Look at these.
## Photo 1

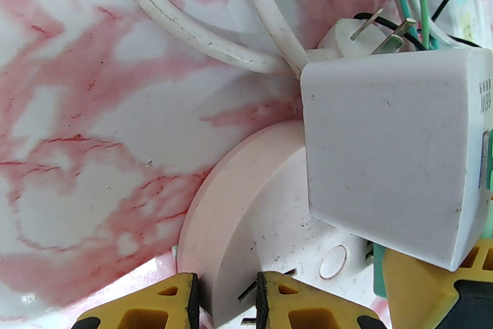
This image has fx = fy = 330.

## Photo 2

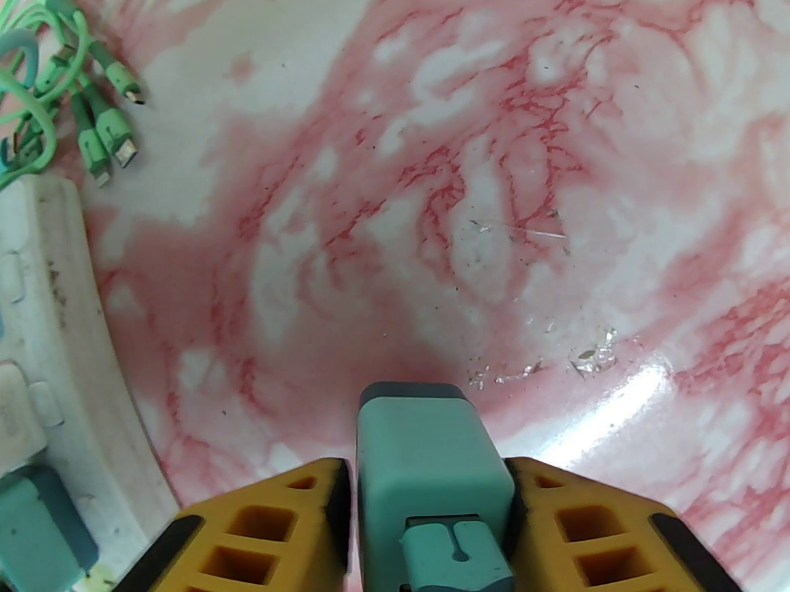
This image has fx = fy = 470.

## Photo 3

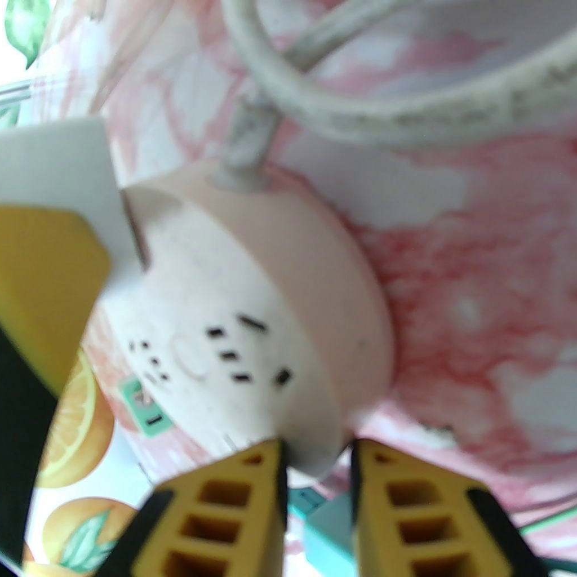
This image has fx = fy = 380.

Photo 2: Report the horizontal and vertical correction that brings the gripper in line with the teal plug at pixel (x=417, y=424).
Right: 0.2 inches and up: 0.5 inches.
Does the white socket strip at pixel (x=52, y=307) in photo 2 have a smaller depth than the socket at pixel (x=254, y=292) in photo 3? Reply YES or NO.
NO.
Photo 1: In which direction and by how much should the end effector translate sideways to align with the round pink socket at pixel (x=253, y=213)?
Right: 0.5 inches.
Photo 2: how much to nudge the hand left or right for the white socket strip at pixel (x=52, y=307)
Left: 4.1 inches.
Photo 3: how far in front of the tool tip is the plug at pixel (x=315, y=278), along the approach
0.3 inches.
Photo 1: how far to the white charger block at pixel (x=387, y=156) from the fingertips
2.5 inches.
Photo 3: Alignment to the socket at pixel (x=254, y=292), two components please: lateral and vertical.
Left: 0.6 inches and up: 1.9 inches.
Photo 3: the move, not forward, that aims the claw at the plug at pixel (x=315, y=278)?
Left: 0.1 inches and up: 2.0 inches.
